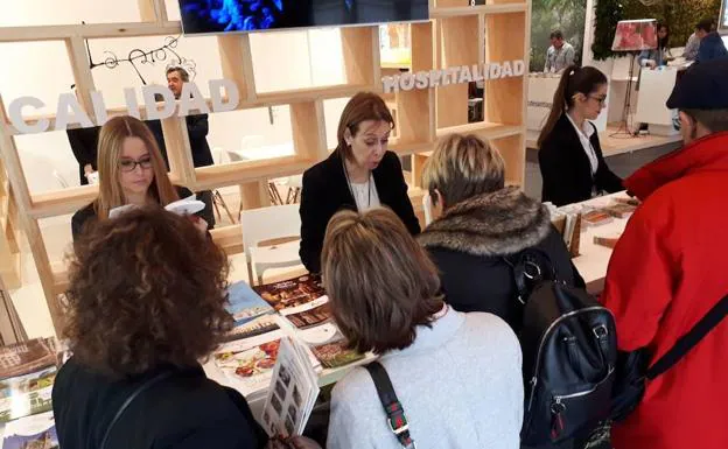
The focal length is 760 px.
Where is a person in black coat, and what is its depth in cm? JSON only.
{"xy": [485, 230], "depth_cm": 172.3}
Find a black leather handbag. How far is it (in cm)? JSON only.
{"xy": [644, 372], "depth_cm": 180.0}
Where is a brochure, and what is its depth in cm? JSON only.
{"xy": [291, 391], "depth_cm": 152.6}
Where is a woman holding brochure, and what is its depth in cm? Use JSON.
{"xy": [130, 174], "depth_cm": 234.6}
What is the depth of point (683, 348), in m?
1.735
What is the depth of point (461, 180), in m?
1.869
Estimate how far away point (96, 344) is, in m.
1.314
